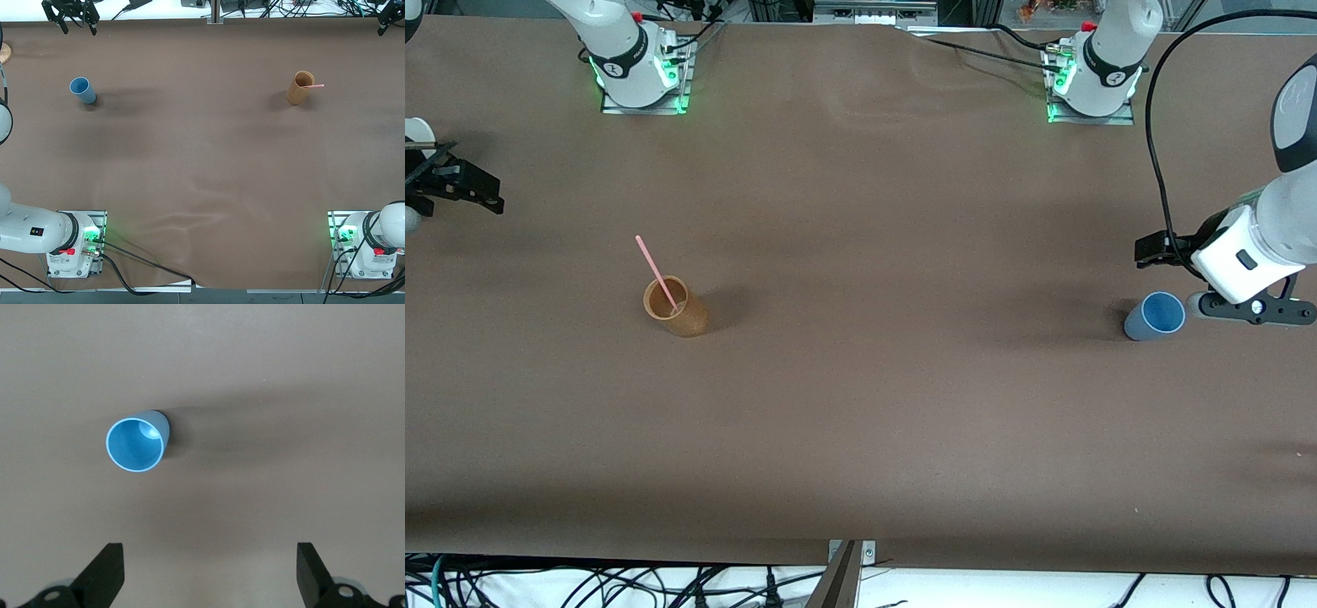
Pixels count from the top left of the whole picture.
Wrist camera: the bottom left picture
How much left-right adjustment before the fingers are lined up with the cup at (139, 443) (metres)? Answer: Left by 0.14 m.
If we only count the gripper's forward direction, how far is the cup at (139, 443) from the fingertips (metres)? Answer: 0.32 m.
As seen by the hand camera, should the hand move up or down to line up on the cup at (139, 443)? Answer: Up.
